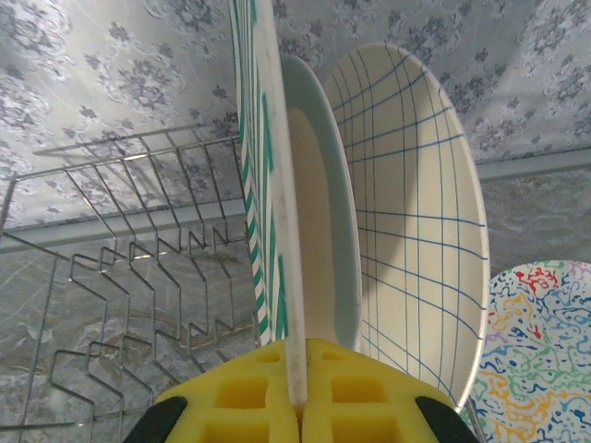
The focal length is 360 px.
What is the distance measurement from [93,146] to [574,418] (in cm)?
48.8

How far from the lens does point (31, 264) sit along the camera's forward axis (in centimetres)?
40.4

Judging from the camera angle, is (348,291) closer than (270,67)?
No

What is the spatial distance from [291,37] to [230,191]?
0.201 m

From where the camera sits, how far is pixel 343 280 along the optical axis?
14.3 centimetres

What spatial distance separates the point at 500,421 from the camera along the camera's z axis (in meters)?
0.298

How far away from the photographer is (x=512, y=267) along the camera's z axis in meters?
0.367

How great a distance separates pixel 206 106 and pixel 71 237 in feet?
0.790

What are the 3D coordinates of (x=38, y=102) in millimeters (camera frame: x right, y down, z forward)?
(-214, -99, 295)

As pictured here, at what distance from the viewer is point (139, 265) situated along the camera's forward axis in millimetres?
396

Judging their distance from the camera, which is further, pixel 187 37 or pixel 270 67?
pixel 187 37

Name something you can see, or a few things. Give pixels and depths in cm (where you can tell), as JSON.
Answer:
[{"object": "wire dish rack", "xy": [138, 268]}, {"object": "green-white striped plate", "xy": [268, 185]}, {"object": "nearer-looking mosaic plate", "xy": [545, 341], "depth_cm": 32.6}]

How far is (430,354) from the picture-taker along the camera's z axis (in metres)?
0.185

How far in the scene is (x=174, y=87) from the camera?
0.985 ft

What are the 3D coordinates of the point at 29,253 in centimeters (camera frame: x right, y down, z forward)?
(-30.9, 3.6, 41.2)

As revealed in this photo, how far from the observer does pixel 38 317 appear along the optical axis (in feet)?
1.227

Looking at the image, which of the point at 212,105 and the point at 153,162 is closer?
the point at 212,105

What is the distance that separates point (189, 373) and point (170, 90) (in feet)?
0.838
